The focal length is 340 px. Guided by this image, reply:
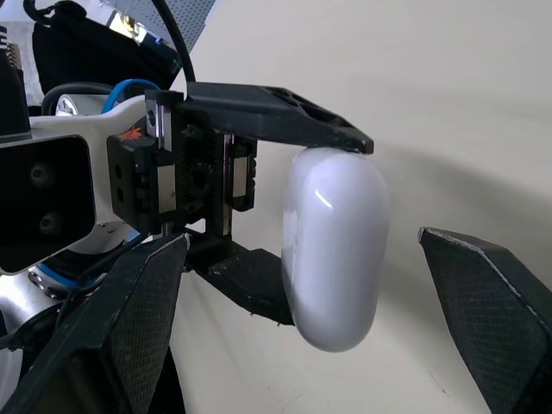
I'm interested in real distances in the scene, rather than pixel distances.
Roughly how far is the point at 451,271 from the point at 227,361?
21.2 centimetres

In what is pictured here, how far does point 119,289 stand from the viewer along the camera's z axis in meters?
0.07

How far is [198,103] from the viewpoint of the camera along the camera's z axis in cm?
12.2

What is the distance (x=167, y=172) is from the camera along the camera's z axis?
133 mm

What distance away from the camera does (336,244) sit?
0.08 meters

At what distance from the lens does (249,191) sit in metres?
0.16

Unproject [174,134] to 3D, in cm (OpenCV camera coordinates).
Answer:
(-4.0, -2.9, 13.1)

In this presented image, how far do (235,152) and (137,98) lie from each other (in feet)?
0.18

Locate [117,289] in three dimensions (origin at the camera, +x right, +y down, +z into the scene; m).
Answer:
(-0.032, 0.016, 0.066)

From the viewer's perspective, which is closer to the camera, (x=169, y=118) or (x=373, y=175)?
(x=373, y=175)

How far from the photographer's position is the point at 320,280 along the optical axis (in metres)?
0.08

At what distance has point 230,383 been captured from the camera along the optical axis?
0.797ft

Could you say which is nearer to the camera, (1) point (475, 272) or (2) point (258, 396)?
(1) point (475, 272)

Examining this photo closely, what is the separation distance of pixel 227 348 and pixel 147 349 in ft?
0.67

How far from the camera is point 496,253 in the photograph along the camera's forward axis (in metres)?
0.07

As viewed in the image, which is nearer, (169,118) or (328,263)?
(328,263)
